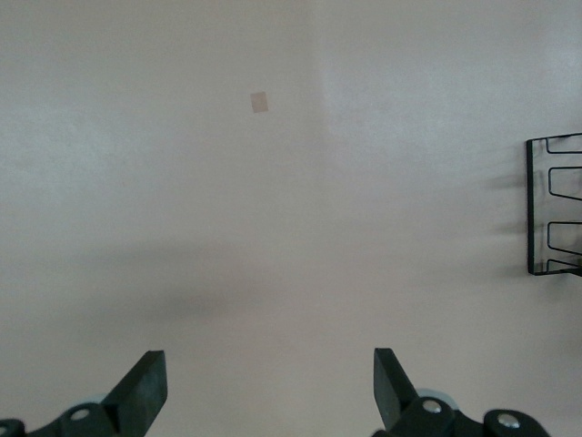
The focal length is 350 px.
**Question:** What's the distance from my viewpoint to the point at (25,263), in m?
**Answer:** Somewhere near 0.581 metres.

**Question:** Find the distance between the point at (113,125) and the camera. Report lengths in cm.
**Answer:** 55.4 centimetres or so.

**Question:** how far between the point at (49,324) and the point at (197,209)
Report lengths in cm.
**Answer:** Best guess: 32.5 centimetres.

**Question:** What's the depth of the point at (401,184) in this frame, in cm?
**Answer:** That's 57.3 centimetres.

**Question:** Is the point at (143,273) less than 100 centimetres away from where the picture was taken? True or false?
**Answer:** True.

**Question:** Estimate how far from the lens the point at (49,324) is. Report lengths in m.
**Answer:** Depth: 0.595 metres.

